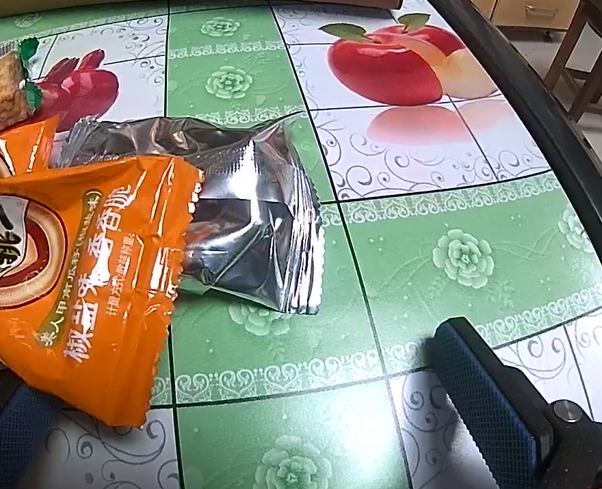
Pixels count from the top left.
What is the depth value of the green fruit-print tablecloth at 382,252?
0.134 m
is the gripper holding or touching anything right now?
it doesn't look like it's holding anything, though the left finger is partly hidden under an orange packet.
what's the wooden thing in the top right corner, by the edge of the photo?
looks like a stool or chair
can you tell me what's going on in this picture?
a few shiny snack packets, orange and silver ones among them, sit on a green and white table covering printed with flowers and fruit, with dark gripper fingers at the bottom edges.
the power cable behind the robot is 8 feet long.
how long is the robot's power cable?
8 feet
